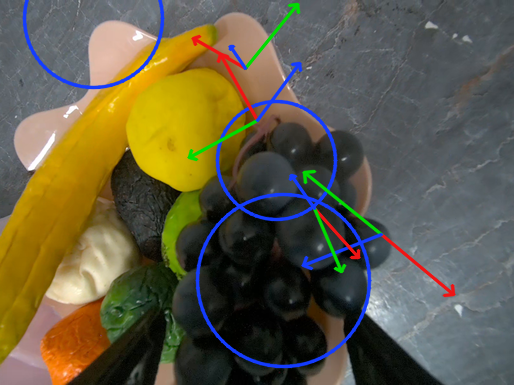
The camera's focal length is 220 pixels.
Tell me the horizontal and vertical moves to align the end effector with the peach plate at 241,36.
0.2 inches left / 4.2 inches up

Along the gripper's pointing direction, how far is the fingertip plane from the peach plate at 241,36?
3.2 inches

